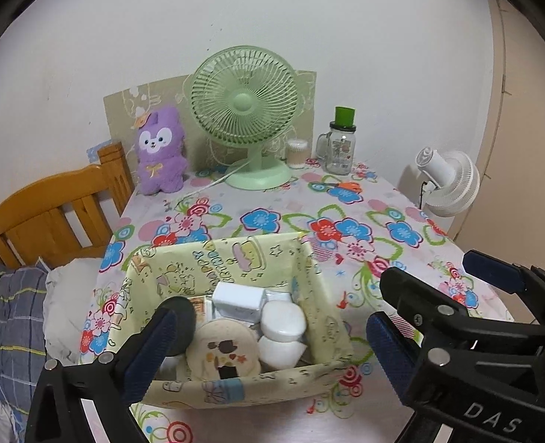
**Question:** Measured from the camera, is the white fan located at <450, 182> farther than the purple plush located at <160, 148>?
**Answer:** Yes

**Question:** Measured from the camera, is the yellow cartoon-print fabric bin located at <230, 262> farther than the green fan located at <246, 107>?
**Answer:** No

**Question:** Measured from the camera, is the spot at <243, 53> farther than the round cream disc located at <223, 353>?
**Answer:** Yes

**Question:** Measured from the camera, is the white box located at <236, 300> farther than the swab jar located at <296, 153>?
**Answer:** No

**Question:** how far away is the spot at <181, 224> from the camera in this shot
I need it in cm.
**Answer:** ~42.6 centimeters

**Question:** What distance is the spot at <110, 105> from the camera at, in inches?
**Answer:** ~17.6 inches

